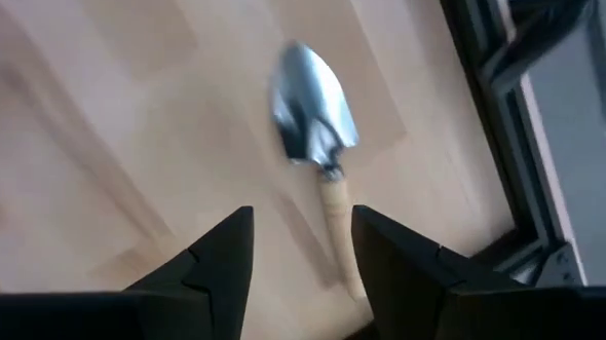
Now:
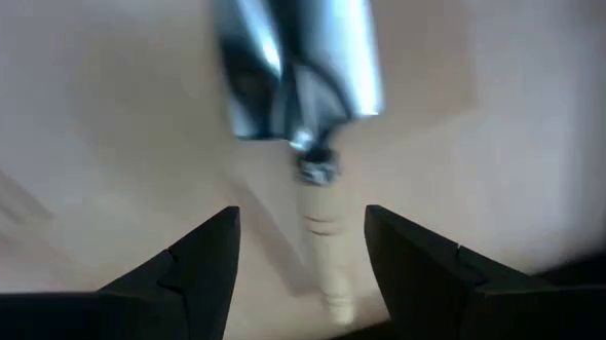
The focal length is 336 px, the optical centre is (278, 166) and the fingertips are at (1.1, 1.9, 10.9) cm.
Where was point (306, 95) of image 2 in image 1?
[322, 134]
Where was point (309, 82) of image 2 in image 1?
[320, 128]
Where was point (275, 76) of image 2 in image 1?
[307, 126]
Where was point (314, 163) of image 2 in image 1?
[331, 170]
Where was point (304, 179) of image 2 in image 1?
[325, 179]
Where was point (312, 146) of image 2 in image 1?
[329, 162]
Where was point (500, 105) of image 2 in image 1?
[420, 132]
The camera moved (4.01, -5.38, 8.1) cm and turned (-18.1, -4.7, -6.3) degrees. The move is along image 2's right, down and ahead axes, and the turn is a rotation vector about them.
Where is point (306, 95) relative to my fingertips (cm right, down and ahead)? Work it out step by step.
Same point in image 1: (322, 134)
Lens distortion: small
Corrected for the turn = (322, 134) rotated by (18.1, 4.7, 6.3) degrees = (365, 26)
Disparity in y = 26 - 95 = -69 px
Pixels from centre = 26 - 166 = -140 px
Depth = (focal length × move down - pixels from centre × move ahead) / disparity = (336 × (-5.38) - (-140) × 8.1) / (-69) = (-1807.68 - (-1134)) / (-69) = -673.68 / (-69) = 9.8 cm
Right of the camera = (x - centre x) × depth / focal length = (306 - 278) × 9.8 / 336 = 0.8 cm
Down from the camera = (y - centre y) × depth / focal length = (95 - 166) × 9.8 / 336 = -2.1 cm
From the fingertips = (right, down, depth) - fingertips = (0.8, -2.1, 9.8) - (1.1, 1.9, 10.9) = (-0.3, -4.0, -1.1) cm
If I closed now, would that point be between the fingertips? no
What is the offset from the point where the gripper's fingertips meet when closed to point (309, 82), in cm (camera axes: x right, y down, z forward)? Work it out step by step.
Same point in image 1: (320, 128)
Lens distortion: small
Corrected for the turn = (320, 128) rotated by (18.1, 4.7, 6.3) degrees = (364, 18)
Disparity in y = 18 - 82 = -64 px
Pixels from centre = 18 - 166 = -148 px
Depth = (focal length × move down - pixels from centre × move ahead) / disparity = (336 × (-5.38) - (-148) × 8.1) / (-64) = (-1807.68 - (-1198.8)) / (-64) = -608.88 / (-64) = 9.5 cm
Right of the camera = (x - centre x) × depth / focal length = (309 - 278) × 9.5 / 336 = 0.9 cm
Down from the camera = (y - centre y) × depth / focal length = (82 - 166) × 9.5 / 336 = -2.4 cm
From the fingertips = (right, down, depth) - fingertips = (0.9, -2.4, 9.5) - (1.1, 1.9, 10.9) = (-0.2, -4.3, -1.4) cm
If I closed now, would that point be between the fingertips? no
